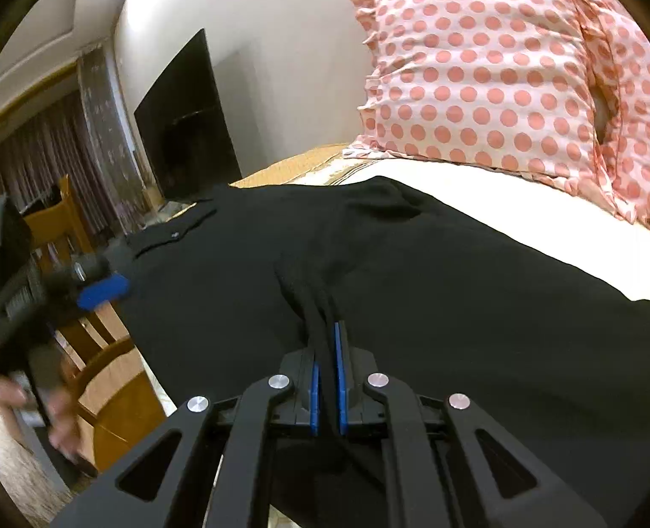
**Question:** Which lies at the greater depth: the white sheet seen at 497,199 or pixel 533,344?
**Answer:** white sheet seen at 497,199

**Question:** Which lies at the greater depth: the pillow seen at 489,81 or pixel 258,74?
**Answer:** pixel 258,74

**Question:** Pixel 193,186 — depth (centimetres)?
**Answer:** 105.7

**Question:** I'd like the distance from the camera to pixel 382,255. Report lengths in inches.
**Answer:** 7.5

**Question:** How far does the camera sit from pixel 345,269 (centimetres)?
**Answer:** 18.8

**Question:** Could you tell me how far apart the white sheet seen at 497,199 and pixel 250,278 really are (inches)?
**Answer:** 11.2

